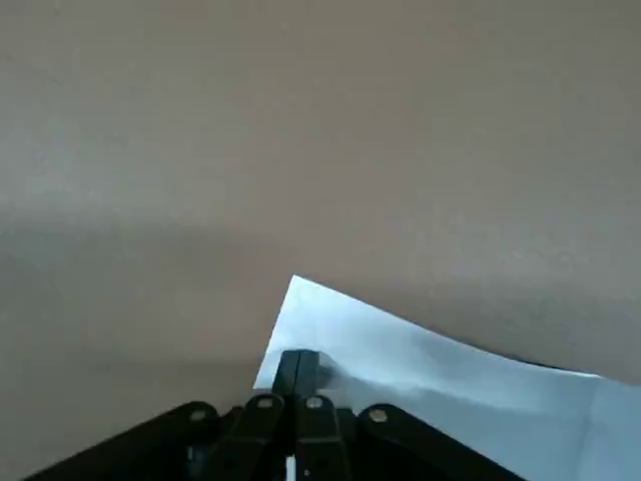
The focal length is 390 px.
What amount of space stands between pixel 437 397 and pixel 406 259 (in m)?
0.057

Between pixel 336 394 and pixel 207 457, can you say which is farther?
pixel 336 394

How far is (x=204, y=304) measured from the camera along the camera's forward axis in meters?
0.157

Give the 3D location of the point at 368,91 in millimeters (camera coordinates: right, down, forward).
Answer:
(19, -65, 163)

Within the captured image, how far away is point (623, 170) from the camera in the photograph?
16.7 centimetres

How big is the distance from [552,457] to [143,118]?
21.7cm

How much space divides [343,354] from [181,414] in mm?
70

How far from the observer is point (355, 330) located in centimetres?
15.6

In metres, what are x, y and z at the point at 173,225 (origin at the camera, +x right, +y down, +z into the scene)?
(-0.060, -0.008, 0.158)

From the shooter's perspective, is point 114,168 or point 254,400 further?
point 114,168

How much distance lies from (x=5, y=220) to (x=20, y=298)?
1.25 inches

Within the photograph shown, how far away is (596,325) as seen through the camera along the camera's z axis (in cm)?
16.4

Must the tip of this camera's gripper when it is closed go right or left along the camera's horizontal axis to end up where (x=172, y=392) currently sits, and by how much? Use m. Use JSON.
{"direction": "left", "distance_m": 0.052}

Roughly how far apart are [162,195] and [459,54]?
138 mm

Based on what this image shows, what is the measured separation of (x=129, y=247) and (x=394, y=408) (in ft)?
0.390

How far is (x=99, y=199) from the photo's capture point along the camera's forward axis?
0.514 feet

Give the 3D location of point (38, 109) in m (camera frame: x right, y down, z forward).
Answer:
(-0.115, -0.056, 0.157)

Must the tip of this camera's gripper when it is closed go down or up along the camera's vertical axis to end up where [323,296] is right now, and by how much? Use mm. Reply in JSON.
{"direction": "up", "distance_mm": 30}

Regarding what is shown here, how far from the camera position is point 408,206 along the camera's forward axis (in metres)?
0.162

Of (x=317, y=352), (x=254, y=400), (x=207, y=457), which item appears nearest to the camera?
(x=207, y=457)

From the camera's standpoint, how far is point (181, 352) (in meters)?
0.156

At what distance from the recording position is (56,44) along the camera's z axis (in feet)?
0.518

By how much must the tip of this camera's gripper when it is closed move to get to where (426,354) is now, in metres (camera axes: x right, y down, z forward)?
(0.050, -0.007, 0.000)

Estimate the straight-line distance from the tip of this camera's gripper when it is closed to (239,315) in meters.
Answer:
0.034

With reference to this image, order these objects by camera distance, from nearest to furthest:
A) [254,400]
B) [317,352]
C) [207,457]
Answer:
[207,457], [254,400], [317,352]

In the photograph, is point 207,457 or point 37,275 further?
point 37,275

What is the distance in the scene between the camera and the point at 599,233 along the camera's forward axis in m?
0.165
